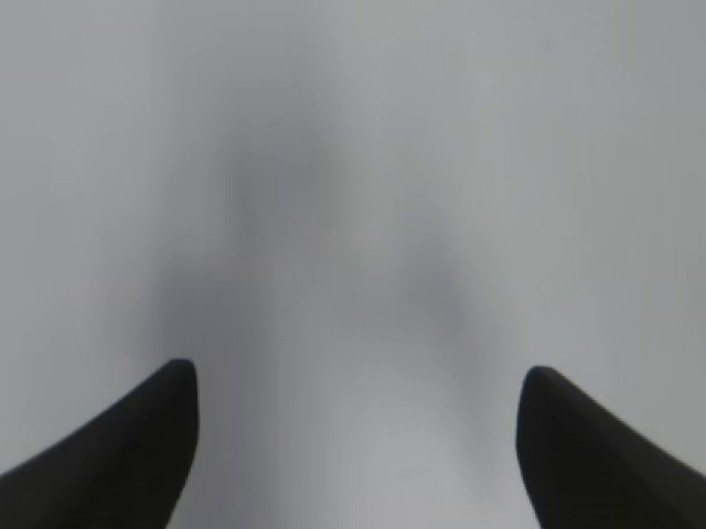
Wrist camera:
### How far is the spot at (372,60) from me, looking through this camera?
About 26.5 cm.

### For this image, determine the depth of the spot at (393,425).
About 23.4 cm.

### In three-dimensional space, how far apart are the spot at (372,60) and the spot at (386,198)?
About 7.0 cm.

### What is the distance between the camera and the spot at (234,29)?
About 27.3 cm.

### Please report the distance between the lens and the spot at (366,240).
About 24.9 cm.

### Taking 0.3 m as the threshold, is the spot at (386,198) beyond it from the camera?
No.

